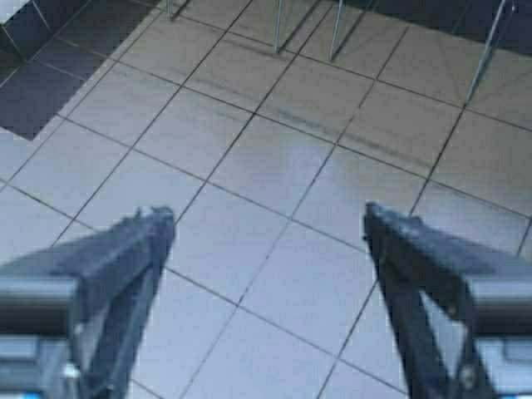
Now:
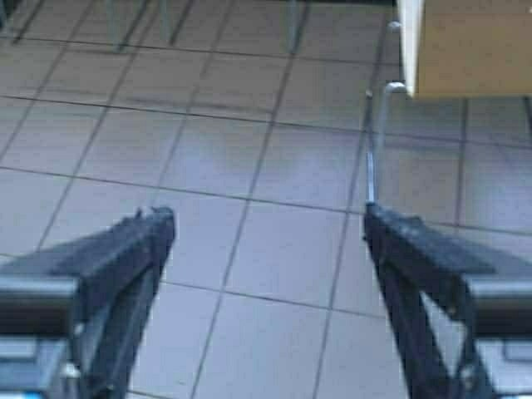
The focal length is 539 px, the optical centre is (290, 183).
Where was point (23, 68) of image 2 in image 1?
[177, 49]
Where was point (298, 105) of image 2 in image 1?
[460, 166]
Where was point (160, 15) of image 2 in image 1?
[328, 24]
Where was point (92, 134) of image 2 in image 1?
[233, 140]
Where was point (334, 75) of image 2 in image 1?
[507, 141]
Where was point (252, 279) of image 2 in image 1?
[369, 354]
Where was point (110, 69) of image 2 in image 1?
[265, 72]
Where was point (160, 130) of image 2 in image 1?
[303, 155]
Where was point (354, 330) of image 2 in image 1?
out of view
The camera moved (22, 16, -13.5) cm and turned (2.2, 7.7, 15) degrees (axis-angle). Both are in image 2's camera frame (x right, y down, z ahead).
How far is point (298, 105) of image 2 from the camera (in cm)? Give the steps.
Same point in image 1: (460, 166)
Lens distortion: small
Corrected for the turn = (460, 166) rotated by (-2.2, -7.7, -15) degrees = (377, 154)
Shift in x = 377 - 298 = 79 px
Pixels from centre = 377 - 290 = 87 px
Depth = (focal length · move right - pixels from centre · move ahead) / shift = (539 · 22 - 87 · (-13.5)) / 79 = (11858 - (-1174.5)) / 79 = 13032.5 / 79 = 165.0 cm
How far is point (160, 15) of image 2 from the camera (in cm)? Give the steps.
Same point in image 1: (328, 24)
Lens distortion: small
Corrected for the turn = (328, 24) rotated by (-2.2, -7.7, -15) degrees = (217, 50)
Shift in x = 217 - 160 = 57 px
Pixels from centre = 217 - 290 = -73 px
Depth = (focal length · move right - pixels from centre · move ahead) / shift = (539 · 22 - (-73) · (-13.5)) / 57 = (11858 - 985.5) / 57 = 10872.5 / 57 = 190.7 cm
